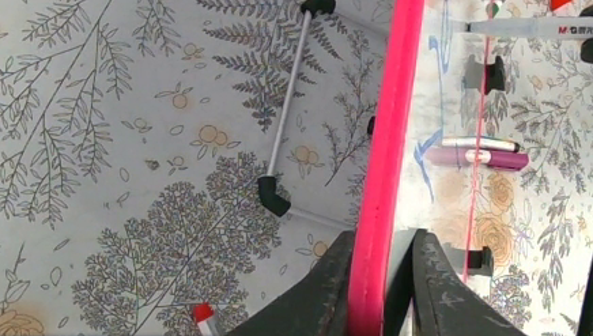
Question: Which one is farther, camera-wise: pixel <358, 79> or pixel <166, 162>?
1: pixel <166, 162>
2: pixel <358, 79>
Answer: 2

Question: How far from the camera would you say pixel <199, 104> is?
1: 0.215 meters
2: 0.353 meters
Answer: 2

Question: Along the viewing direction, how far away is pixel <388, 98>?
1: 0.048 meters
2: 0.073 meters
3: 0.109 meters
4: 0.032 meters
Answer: 3

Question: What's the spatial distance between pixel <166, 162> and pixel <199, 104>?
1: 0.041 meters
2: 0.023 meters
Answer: 1

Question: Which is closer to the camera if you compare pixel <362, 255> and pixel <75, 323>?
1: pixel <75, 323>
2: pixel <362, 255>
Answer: 2

